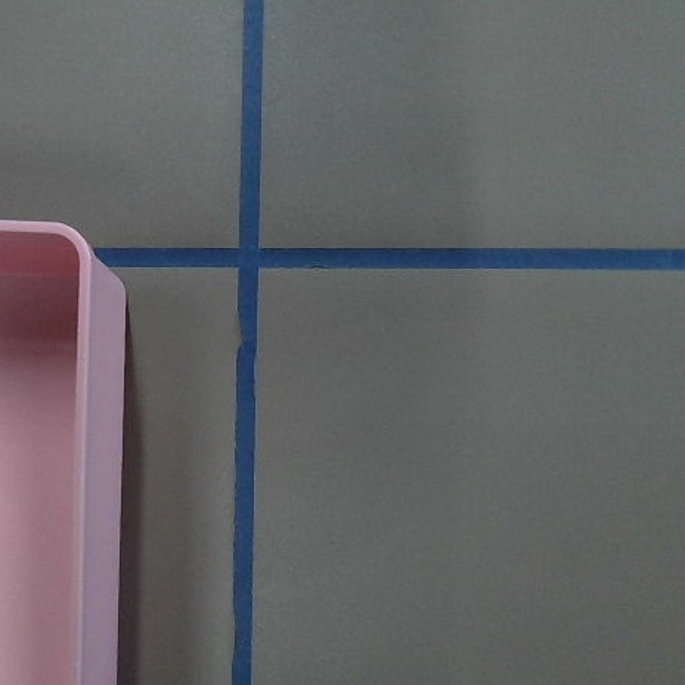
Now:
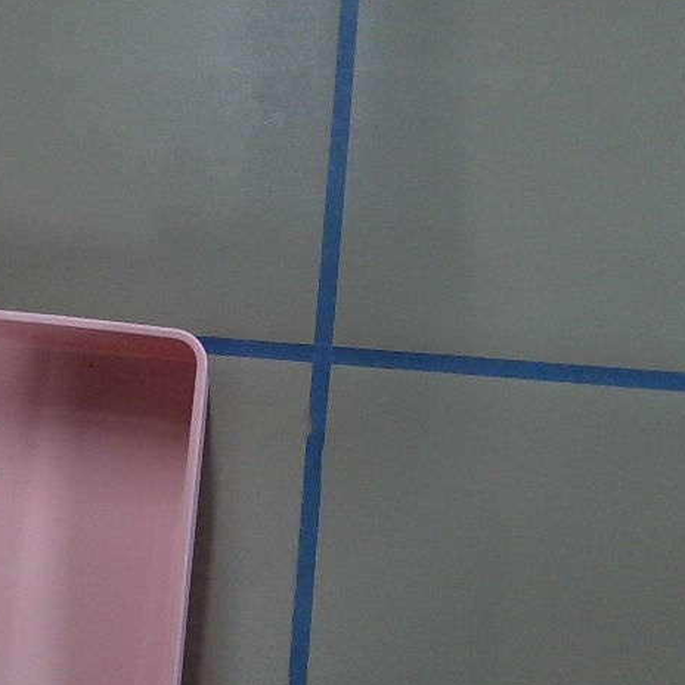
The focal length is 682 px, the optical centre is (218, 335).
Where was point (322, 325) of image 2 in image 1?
[246, 225]
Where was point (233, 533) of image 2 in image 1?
[164, 459]
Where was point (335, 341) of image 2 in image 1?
[262, 242]
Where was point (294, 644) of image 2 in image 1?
[236, 572]
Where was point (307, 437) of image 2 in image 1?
[237, 350]
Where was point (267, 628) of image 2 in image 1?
[207, 556]
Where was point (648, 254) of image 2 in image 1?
[603, 119]
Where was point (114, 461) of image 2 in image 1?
[29, 390]
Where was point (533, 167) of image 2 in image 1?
[471, 30]
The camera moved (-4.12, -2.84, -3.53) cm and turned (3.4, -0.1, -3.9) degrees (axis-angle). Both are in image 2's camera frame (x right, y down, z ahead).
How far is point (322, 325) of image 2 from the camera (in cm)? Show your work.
In image 1: (246, 225)
Lens distortion: small
Corrected for the turn = (246, 225) rotated by (-3.4, 0.1, 3.9) degrees = (253, 268)
Shift in x = 253 - 322 = -69 px
Pixels from centre = 253 - 218 = 35 px
Depth = (focal length · move right - pixels from centre · move ahead) / shift = (682 · (-4.12) - 35 · (-3.53)) / (-69) = (-2809.84 - (-123.55)) / (-69) = -2686.29 / (-69) = 38.9 cm
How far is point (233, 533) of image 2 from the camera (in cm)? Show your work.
In image 1: (164, 459)
Lens distortion: small
Corrected for the turn = (164, 459) rotated by (-3.4, 0.1, 3.9) degrees = (155, 497)
Shift in x = 155 - 233 = -78 px
Pixels from centre = 155 - 218 = -63 px
Depth = (focal length · move right - pixels from centre · move ahead) / shift = (682 · (-4.12) - (-63) · (-3.53)) / (-78) = (-2809.84 - 222.39) / (-78) = -3032.23 / (-78) = 38.9 cm
